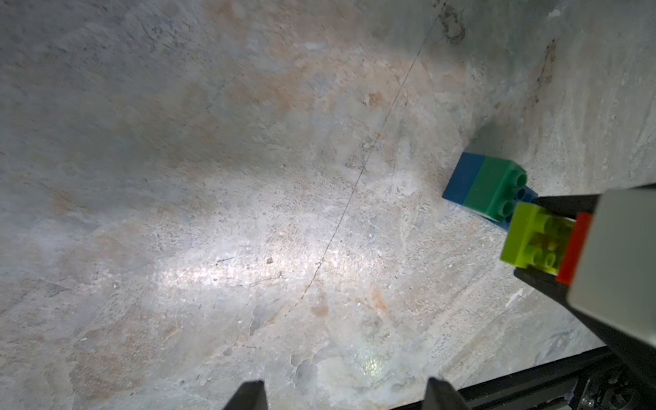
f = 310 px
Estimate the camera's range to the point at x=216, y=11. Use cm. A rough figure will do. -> approximately 14 cm
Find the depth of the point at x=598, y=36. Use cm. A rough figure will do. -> approximately 21 cm
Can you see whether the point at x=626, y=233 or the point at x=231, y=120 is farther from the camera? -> the point at x=231, y=120
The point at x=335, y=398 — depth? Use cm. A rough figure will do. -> approximately 22 cm
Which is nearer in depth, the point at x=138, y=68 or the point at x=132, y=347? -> the point at x=138, y=68
